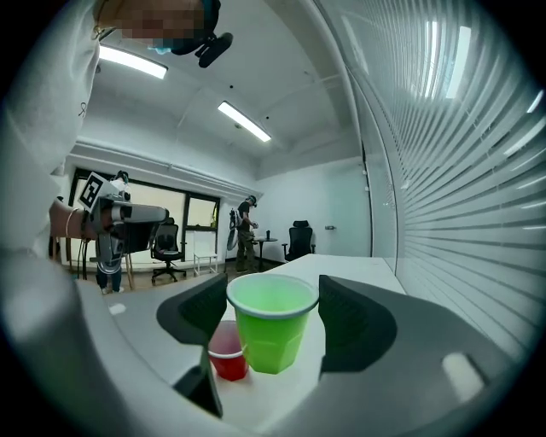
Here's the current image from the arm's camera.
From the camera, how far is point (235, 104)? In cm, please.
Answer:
210.5cm.
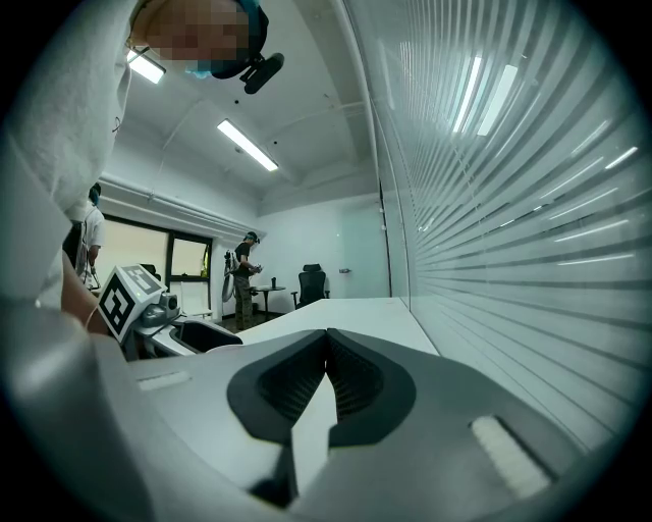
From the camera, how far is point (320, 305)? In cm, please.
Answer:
101.3cm.
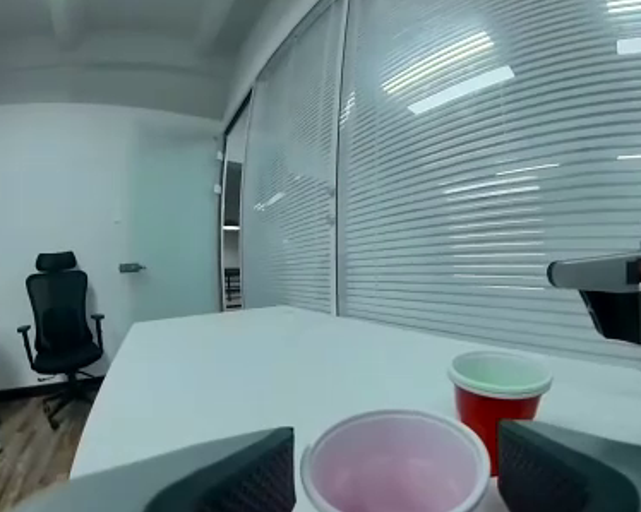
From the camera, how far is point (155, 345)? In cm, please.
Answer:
64.2cm.
